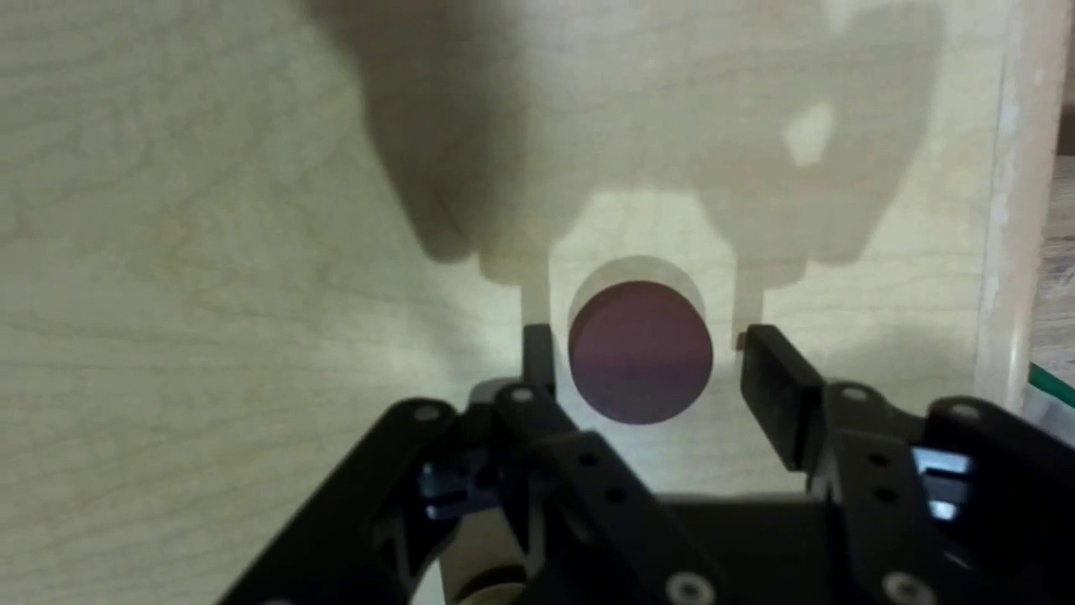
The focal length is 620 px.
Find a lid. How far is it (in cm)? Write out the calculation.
Pixel: (639, 351)
Endpoints: (568, 352), (712, 352)
Size in the image = 712 - 568 = 144 px
True size ~ 3.8 cm
Distance from the camera = focal length * true size / size in the image = 620 * 3.8 / 144 = 16.4 cm
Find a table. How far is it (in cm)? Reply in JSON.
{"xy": [251, 377], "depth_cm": 18.2}
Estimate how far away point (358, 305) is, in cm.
17.6
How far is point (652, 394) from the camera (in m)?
0.17
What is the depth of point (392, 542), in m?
0.10
